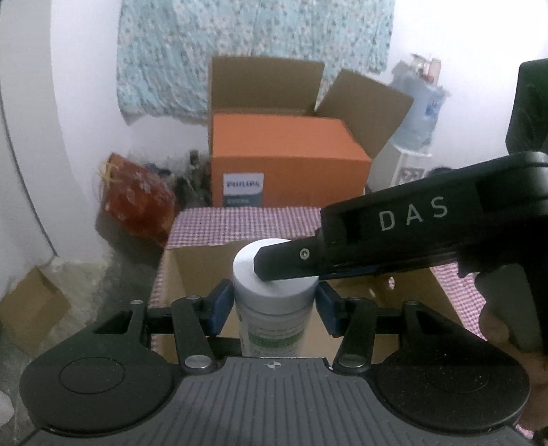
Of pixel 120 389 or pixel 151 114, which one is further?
pixel 151 114

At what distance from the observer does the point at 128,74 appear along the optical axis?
0.94 meters

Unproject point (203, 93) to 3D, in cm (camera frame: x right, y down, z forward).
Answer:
(-33.2, -60.8, 109.3)

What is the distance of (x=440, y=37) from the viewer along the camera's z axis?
1.01 meters

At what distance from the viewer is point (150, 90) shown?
1.03m

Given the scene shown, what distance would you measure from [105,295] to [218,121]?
2.363ft

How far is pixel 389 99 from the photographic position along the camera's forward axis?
614 millimetres

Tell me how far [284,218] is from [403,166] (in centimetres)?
109.2

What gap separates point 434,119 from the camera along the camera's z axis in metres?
1.12

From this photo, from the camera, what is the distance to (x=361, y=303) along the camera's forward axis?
98 millimetres

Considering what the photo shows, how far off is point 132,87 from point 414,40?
148.8 centimetres

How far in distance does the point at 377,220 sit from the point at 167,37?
1257 millimetres

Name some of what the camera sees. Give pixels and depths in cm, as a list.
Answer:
- green-and-white label (274,339): 13.3 cm
- open brown cardboard box (191,267): 29.5 cm
- pink checked cloth (247,222): 47.6 cm

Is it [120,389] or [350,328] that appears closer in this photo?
[120,389]

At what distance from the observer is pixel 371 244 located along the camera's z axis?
6.5 cm

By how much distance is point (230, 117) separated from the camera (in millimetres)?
682

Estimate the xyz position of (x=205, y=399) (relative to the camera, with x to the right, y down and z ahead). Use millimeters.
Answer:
(-15, 39, 47)

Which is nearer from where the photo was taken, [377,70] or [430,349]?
[430,349]
